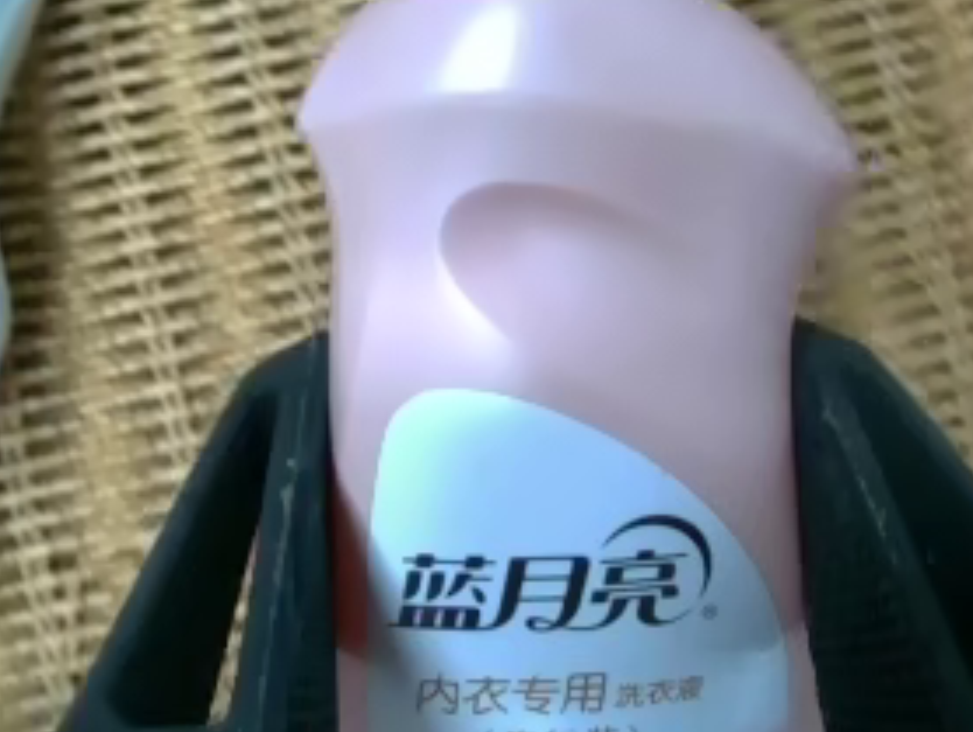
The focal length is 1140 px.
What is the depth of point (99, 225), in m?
0.211
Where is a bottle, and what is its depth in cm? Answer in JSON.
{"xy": [586, 152], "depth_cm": 9.1}
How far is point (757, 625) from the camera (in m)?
0.103
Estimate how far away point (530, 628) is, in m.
0.099
